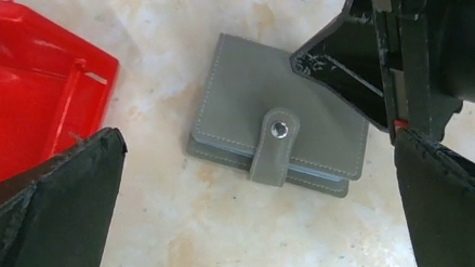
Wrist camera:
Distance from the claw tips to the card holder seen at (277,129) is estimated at 0.12 meters.
